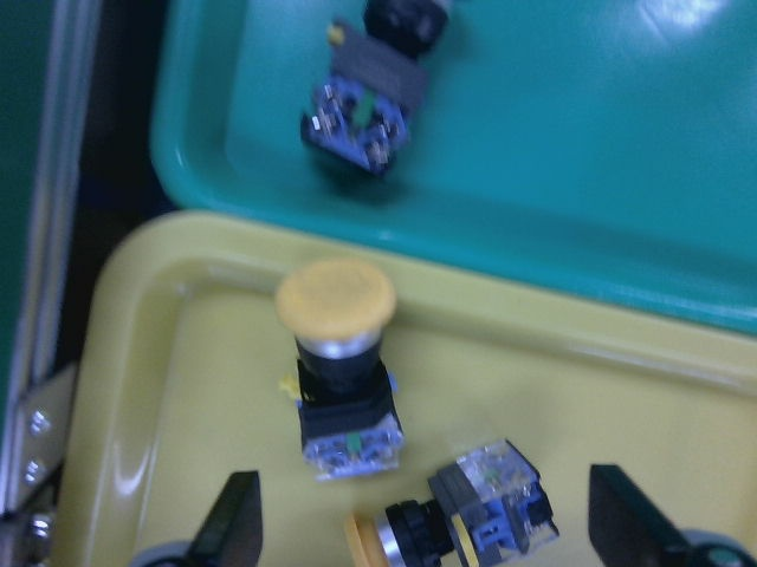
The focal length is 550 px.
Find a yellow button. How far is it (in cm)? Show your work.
Position in the image: (340, 298)
Edge pixels: (276, 299), (395, 299)
Span in pixels = 395 − 276 = 119 px
True span ≈ 3.8 cm
Distance = focal length × true span ÷ span in pixels = 550 × 3.8 ÷ 119 = 17.6 cm
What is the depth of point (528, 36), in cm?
22.2
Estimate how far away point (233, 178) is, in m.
0.206
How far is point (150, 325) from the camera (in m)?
0.197
